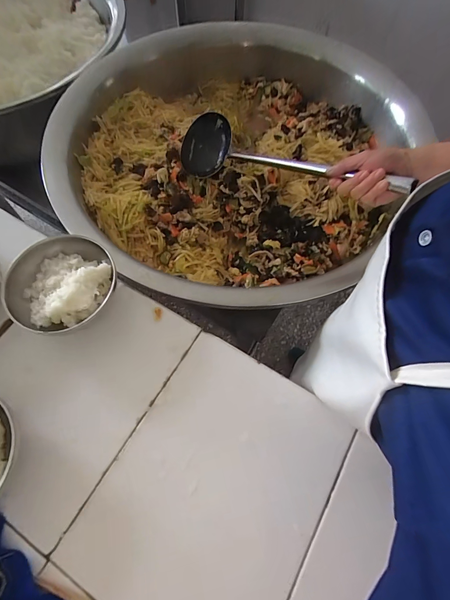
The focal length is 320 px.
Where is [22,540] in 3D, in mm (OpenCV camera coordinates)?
(-238, 282, 369)

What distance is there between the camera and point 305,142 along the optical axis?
0.727m

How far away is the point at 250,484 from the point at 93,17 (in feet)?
4.322

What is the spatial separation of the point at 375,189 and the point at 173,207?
1.204 feet

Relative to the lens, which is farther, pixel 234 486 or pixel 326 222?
pixel 326 222

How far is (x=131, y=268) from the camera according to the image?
0.509 meters

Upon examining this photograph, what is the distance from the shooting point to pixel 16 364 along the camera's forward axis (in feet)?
1.478

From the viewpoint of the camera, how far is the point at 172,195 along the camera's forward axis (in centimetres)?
63.4

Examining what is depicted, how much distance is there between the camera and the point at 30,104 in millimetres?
669

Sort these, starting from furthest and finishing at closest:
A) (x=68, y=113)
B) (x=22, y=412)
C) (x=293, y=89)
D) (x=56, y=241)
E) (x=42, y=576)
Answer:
(x=293, y=89)
(x=68, y=113)
(x=56, y=241)
(x=22, y=412)
(x=42, y=576)

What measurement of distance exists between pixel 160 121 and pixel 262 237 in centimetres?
39.2

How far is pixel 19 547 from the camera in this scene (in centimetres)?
36.5

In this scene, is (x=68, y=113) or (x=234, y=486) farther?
(x=68, y=113)

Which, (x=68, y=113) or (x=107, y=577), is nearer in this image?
(x=107, y=577)

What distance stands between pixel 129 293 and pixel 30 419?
0.218 meters

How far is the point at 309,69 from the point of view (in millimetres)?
869

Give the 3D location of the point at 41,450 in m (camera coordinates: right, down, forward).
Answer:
(-0.237, 0.193, 0.404)

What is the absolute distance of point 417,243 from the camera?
0.849 ft

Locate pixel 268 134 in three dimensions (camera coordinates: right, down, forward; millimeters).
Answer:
(111, -427, 816)

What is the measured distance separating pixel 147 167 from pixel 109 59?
315mm

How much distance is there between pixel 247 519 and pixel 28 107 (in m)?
0.875

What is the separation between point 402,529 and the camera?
204mm

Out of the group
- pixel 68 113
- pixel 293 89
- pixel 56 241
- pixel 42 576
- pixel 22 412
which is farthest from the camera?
pixel 293 89
